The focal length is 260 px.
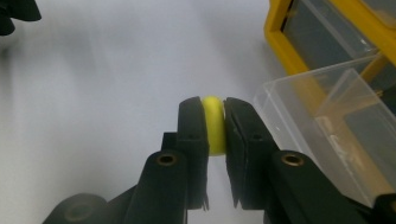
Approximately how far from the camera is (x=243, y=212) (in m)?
0.23

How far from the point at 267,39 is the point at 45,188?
29.8 centimetres

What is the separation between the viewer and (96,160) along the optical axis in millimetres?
254

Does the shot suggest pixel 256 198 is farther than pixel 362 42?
No

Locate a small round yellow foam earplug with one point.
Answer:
(212,123)

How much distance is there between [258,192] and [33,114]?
0.28m

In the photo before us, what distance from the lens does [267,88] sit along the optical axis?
0.585 ft

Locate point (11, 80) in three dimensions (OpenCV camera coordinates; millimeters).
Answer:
(-224, -38, 299)

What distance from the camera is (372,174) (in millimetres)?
221

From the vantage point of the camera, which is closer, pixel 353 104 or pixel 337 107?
pixel 353 104

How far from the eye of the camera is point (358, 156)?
0.23 m

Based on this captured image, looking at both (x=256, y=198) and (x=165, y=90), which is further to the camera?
(x=165, y=90)

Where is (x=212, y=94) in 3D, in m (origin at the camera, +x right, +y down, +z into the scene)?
(0.017, -0.021, 0.299)

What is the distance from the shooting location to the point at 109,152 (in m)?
0.26

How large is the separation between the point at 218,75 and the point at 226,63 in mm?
21

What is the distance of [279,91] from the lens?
0.626 feet

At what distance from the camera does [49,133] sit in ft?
0.87

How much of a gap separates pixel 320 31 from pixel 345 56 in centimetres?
3.8
